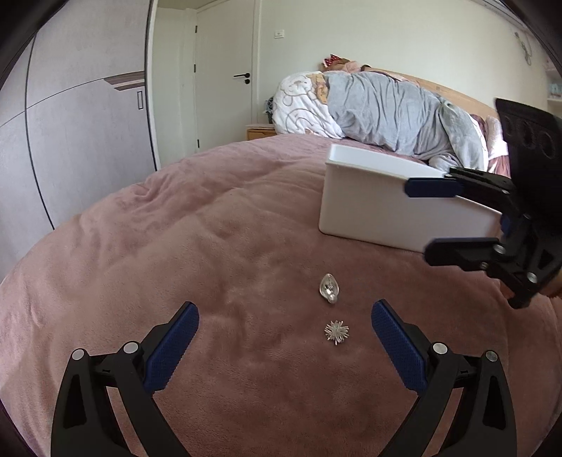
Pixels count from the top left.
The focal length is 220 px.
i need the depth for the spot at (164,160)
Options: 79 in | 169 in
79 in
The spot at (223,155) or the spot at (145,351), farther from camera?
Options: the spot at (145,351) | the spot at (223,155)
the spot at (223,155)
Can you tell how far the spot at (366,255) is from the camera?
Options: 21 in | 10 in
10 in
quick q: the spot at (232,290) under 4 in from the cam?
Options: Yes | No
No
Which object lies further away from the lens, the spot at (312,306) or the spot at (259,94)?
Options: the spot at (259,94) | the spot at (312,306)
the spot at (259,94)
